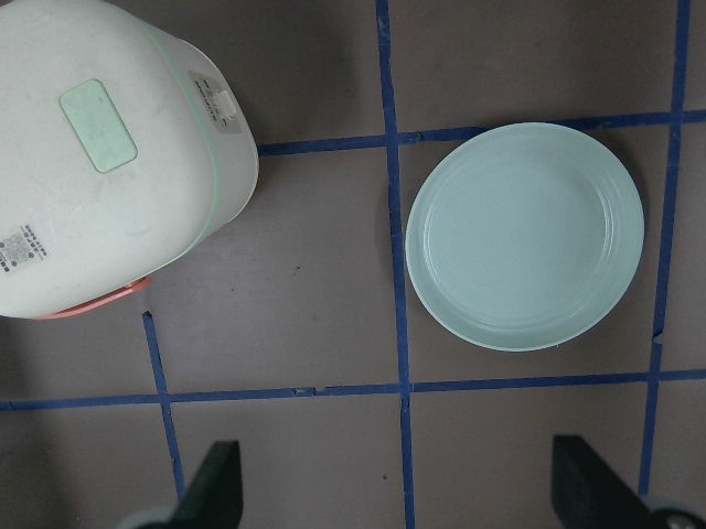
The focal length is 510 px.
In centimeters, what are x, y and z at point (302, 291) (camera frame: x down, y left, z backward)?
(2.9, 5.5, -48.9)

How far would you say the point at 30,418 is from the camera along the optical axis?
0.54m

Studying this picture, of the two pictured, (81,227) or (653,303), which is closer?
(81,227)

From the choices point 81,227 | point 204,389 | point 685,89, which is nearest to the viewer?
point 81,227

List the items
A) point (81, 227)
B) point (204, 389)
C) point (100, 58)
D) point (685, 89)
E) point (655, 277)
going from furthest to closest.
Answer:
point (204, 389) > point (655, 277) > point (685, 89) > point (81, 227) > point (100, 58)

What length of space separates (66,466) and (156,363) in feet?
0.57

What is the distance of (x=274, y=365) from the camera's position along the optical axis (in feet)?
1.68

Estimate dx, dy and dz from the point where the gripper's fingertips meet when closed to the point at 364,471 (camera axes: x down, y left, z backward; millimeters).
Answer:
(162, 6, -380)

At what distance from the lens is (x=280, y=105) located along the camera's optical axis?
1.454 ft

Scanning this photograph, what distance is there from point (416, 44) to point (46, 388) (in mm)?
500

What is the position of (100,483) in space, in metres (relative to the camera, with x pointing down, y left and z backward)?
(0.246, 0.286, -0.562)

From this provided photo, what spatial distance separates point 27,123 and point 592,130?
0.41 metres

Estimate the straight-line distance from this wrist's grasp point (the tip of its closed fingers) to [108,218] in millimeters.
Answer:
214

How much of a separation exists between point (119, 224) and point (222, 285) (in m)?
0.21

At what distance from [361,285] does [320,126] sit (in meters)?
0.15

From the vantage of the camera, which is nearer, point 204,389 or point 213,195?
point 213,195

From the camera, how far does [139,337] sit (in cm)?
51.0

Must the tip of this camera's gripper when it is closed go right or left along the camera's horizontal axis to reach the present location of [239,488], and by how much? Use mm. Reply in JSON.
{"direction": "left", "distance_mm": 45}

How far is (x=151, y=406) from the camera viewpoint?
53.1cm

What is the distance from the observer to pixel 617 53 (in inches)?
16.49

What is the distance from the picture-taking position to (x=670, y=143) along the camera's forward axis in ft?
1.43

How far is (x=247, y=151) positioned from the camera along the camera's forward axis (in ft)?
1.31

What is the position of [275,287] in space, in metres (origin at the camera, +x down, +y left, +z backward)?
(0.025, 0.081, -0.489)

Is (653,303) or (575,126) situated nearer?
(575,126)

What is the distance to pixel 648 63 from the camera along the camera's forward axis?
0.42 m

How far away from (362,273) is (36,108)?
289 mm

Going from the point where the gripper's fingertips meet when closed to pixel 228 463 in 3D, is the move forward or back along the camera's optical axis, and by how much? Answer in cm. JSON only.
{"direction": "back", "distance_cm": 2.7}
